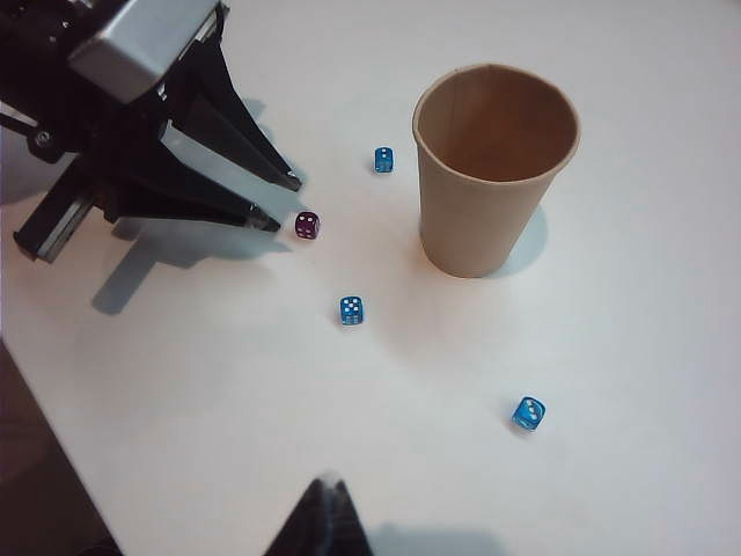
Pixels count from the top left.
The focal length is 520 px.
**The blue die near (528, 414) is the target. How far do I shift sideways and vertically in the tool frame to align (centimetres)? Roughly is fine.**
8 cm to the right and 10 cm down.

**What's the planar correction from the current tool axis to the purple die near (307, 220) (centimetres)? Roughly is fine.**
4 cm to the left and 5 cm down.

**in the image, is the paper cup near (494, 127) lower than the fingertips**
No.

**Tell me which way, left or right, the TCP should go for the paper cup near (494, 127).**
Right.

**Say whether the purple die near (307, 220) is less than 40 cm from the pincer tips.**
Yes.

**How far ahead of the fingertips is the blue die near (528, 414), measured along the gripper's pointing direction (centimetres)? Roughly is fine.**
About 12 cm.

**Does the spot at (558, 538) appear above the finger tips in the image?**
No.

